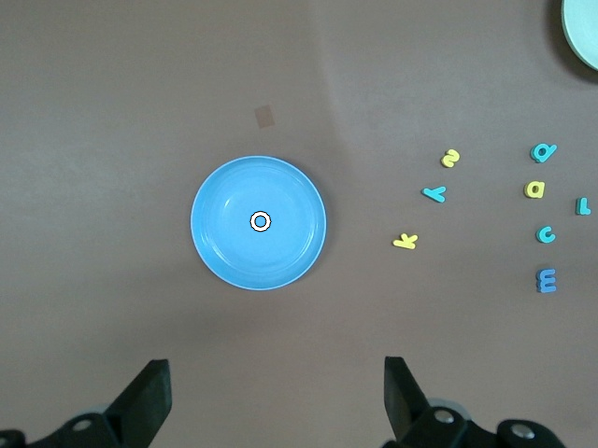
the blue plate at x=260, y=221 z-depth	54.8cm
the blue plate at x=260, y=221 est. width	19.8cm
